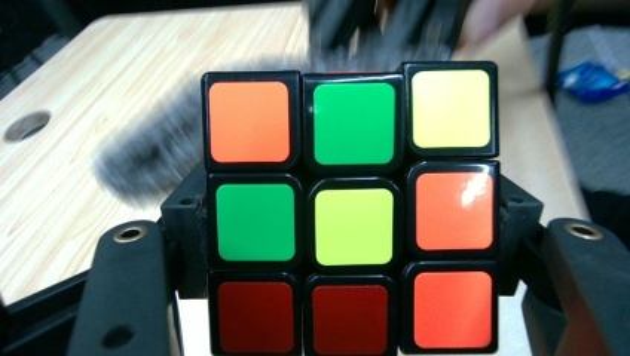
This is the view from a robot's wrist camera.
Question: Out of the point at (103,214) and the cube near (352,215), which one is the farther away?
A: the cube near (352,215)
B: the point at (103,214)
Answer: B

Question: Which is at less depth: the point at (614,307) or the point at (248,306)?
A: the point at (248,306)
B: the point at (614,307)
Answer: B

Question: Give me the range from the camera to the point at (605,292).
A: 3.4 cm
B: 5.1 cm
Answer: B

Question: camera to the point at (49,109) distance pls
A: 16.6 cm
B: 24.8 cm
C: 11.1 cm
D: 37.2 cm
Answer: D

Question: How far away from the viewer does the point at (442,244) sit?
A: 6.7 cm
B: 3.6 cm
Answer: A

